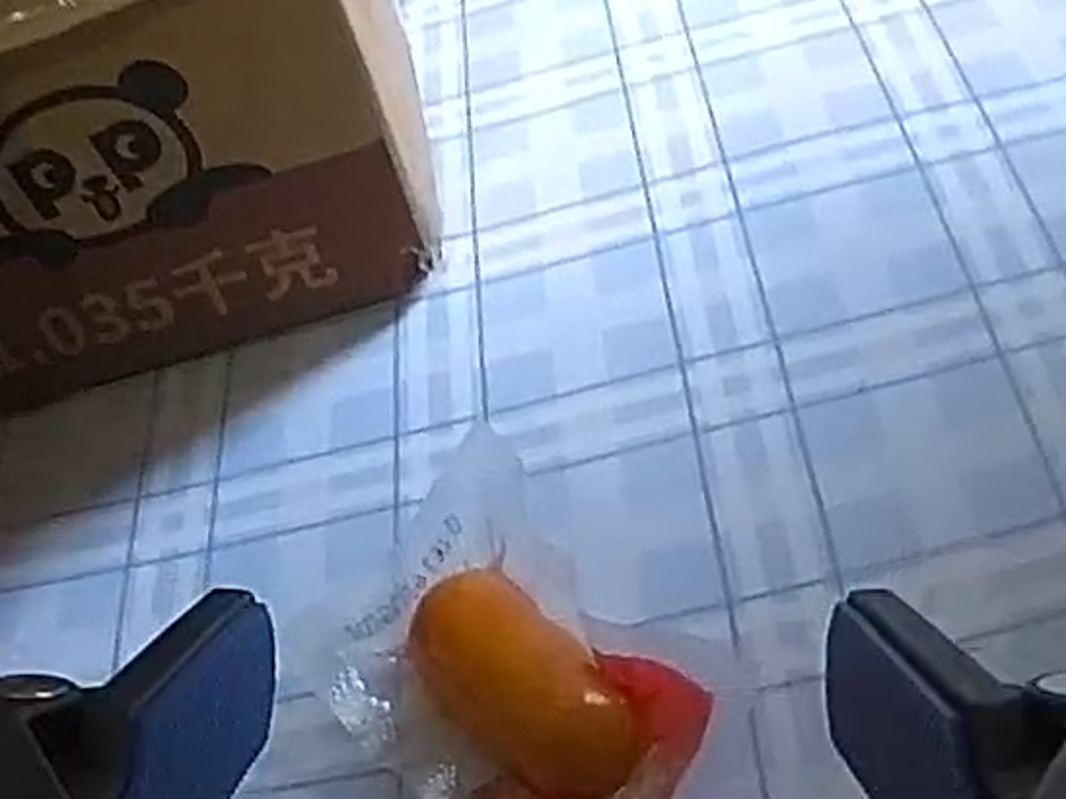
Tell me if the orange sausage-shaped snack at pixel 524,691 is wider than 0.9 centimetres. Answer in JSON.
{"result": true}
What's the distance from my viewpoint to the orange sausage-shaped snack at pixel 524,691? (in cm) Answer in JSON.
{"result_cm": 19.4}
